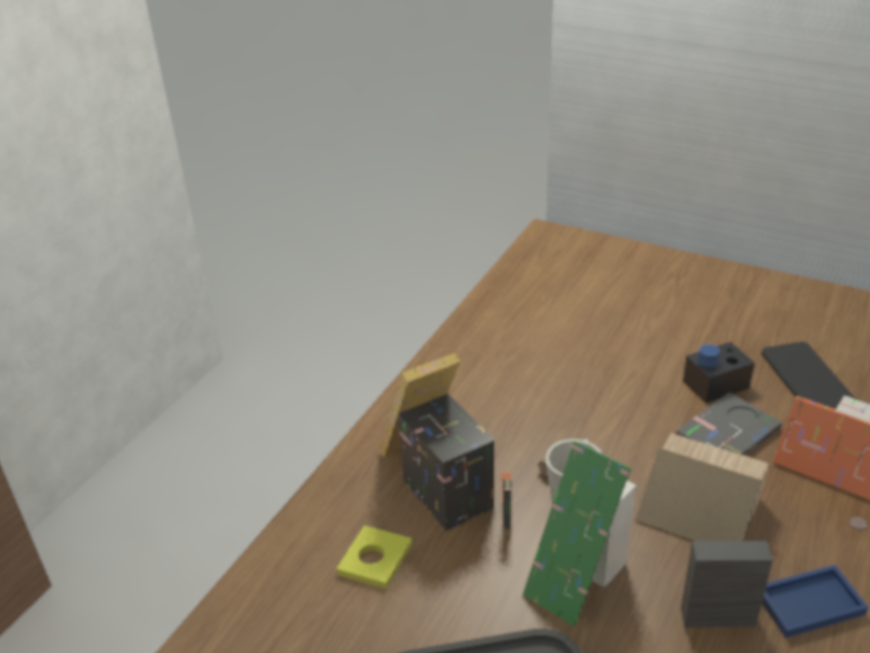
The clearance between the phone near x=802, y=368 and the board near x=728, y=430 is 51 mm.
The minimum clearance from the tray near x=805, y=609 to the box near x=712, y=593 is 13 mm.
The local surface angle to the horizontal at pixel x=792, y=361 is 0°.
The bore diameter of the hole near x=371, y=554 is 29 mm.
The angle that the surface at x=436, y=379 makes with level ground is 66°.
